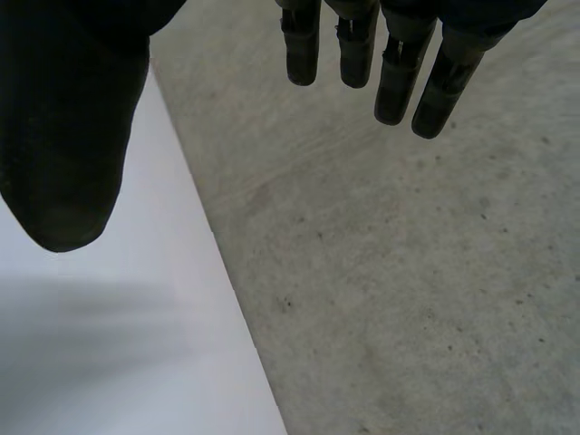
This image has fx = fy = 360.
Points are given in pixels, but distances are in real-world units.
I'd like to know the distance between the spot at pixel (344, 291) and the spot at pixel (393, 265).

Best guess: 8.2cm.

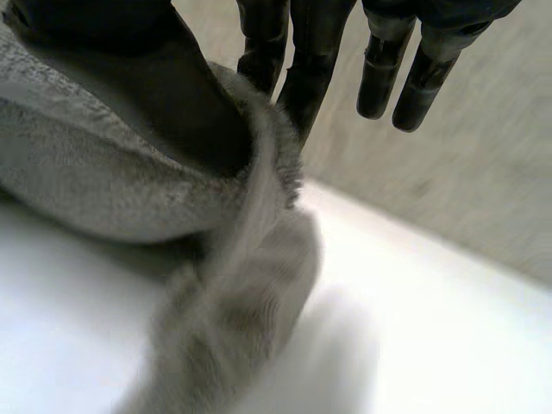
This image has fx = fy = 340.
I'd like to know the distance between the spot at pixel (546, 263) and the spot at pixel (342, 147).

Best guess: 38.2cm.

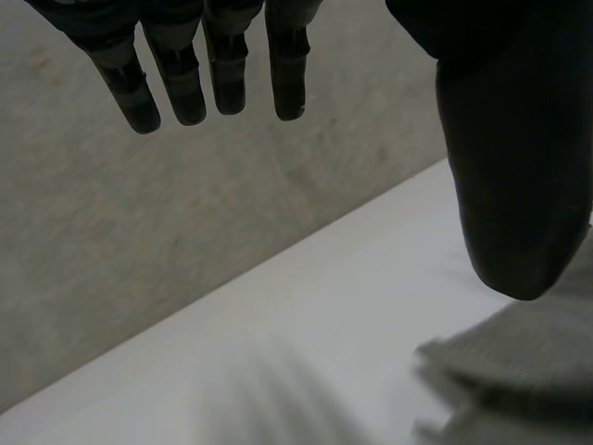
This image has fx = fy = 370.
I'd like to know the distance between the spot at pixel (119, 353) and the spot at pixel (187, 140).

Best guess: 33.8cm.

